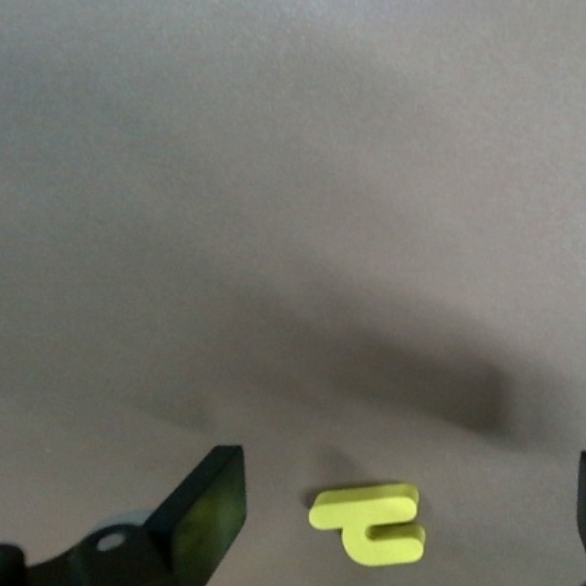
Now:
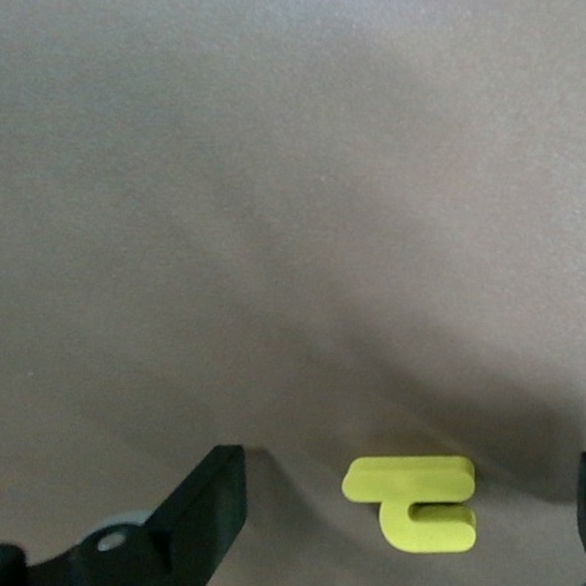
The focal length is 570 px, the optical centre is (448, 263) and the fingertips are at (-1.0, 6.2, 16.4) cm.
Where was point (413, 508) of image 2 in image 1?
[370, 530]
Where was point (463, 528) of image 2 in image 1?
[413, 542]
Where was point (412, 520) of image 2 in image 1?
[369, 540]
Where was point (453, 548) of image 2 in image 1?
[406, 559]
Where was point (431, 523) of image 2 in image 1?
[386, 541]
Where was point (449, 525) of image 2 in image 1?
[401, 541]
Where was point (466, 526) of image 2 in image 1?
[416, 541]
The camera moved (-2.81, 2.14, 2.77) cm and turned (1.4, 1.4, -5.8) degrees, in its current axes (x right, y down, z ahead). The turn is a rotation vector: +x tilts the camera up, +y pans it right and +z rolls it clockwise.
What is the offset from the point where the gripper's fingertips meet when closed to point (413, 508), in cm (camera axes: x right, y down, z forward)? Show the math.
Same point in image 1: (370, 530)
Lens distortion: small
With the camera's turn undone = (370, 530) rotated by (-1.4, -1.4, 5.8) degrees = (327, 538)
Disparity in x = 327 − 413 = -86 px
Pixels from centre = 327 − 448 = -121 px
Depth = (focal length × move right − pixels from centre × move ahead) / disparity = (570 × (-2.81) − (-121) × 2.77) / (-86) = (-1601.7 − (-335.17)) / (-86) = -1266.53 / (-86) = 14.7 cm
Right of the camera = (x − centre x) × depth / focal length = (413 − 448) × 14.7 / 570 = -0.9 cm
Down from the camera = (y − centre y) × depth / focal length = (508 − 263) × 14.7 / 570 = 6.3 cm
From the fingertips = (right, down, depth) − fingertips = (-0.9, 6.3, 14.7) − (-1.0, 6.2, 16.4) = (0.1, 0.1, -1.7) cm
Between the fingers? yes
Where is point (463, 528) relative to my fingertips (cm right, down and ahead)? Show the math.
Same point in image 1: (413, 542)
Lens distortion: small
With the camera's turn undone = (413, 542) rotated by (-1.4, -1.4, 5.8) degrees = (369, 554)
Disparity in x = 369 − 463 = -94 px
Pixels from centre = 369 − 448 = -79 px
Depth = (focal length × move right − pixels from centre × move ahead) / disparity = (570 × (-2.81) − (-79) × 2.77) / (-94) = (-1601.7 − (-218.83)) / (-94) = -1382.87 / (-94) = 14.7 cm
Right of the camera = (x − centre x) × depth / focal length = (463 − 448) × 14.7 / 570 = 0.4 cm
Down from the camera = (y − centre y) × depth / focal length = (528 − 263) × 14.7 / 570 = 6.8 cm
From the fingertips = (right, down, depth) − fingertips = (0.4, 6.8, 14.7) − (-1.0, 6.2, 16.4) = (1.4, 0.6, -1.7) cm
Between the fingers? yes
